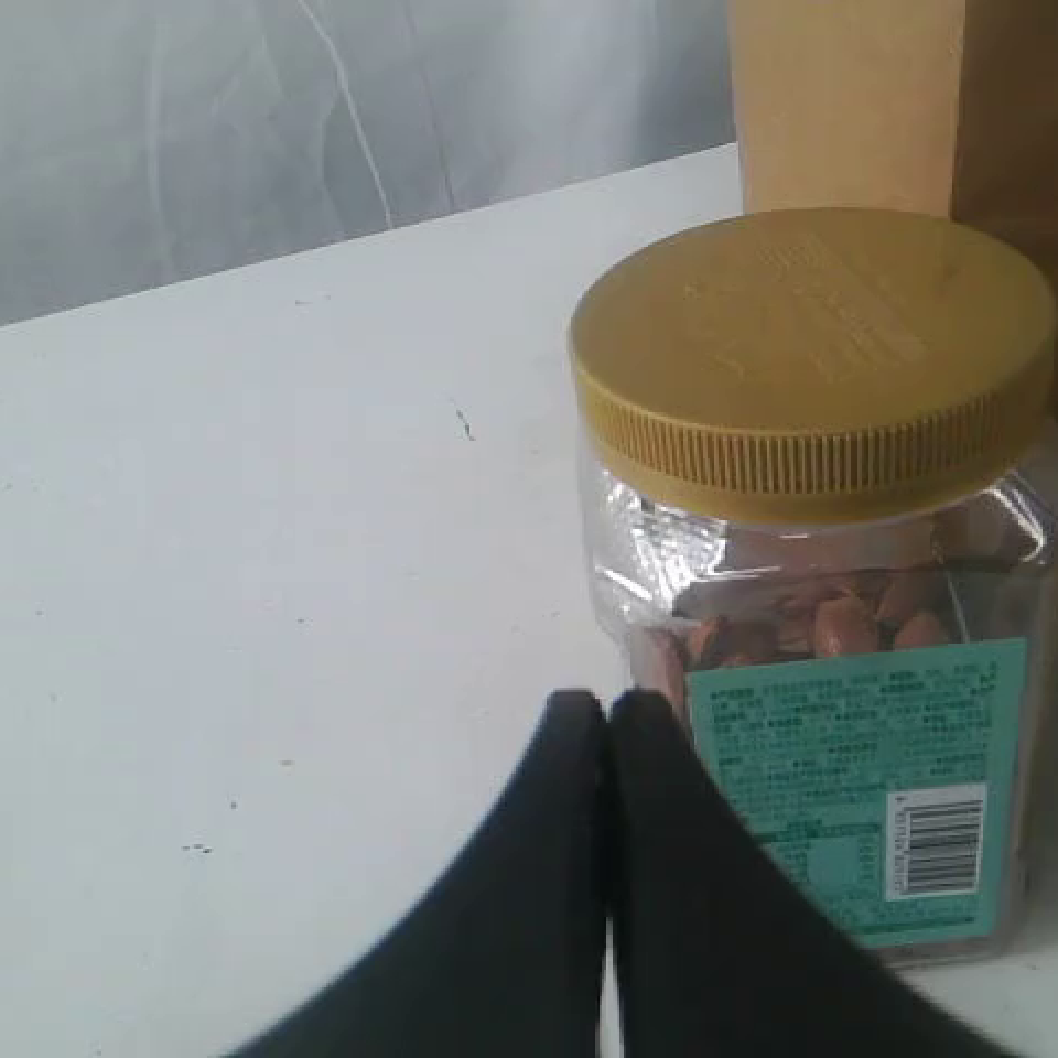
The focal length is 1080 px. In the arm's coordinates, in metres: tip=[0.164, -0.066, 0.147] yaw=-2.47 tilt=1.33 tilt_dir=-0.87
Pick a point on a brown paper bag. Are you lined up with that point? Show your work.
Brown paper bag: pixel (904, 100)
Where the gripper would land if lowered vertically: below the picture
Gap right in the picture ≈ 0.072 m
Gap up in the picture ≈ 0.178 m
Picture right, in the arm's axes = (cos(yaw), sin(yaw)) = (cos(-2.47), sin(-2.47)) = (-0.783, -0.622)
Picture up, in the arm's axes = (-sin(yaw), cos(yaw)) = (0.622, -0.783)
Move = gap right * picture right + gap up * picture up = 0.072 * (-0.783, -0.622) + 0.178 * (0.622, -0.783) = (0.054, -0.184) m
New position = tip + move = (0.164, -0.066) + (0.054, -0.184) = (0.218, -0.250) m
Distance to move = sqrt(0.054^2 + (-0.184)^2) = 0.192 m
Lined up (within 0.02 m)? 0.192 >= 0.02, so no
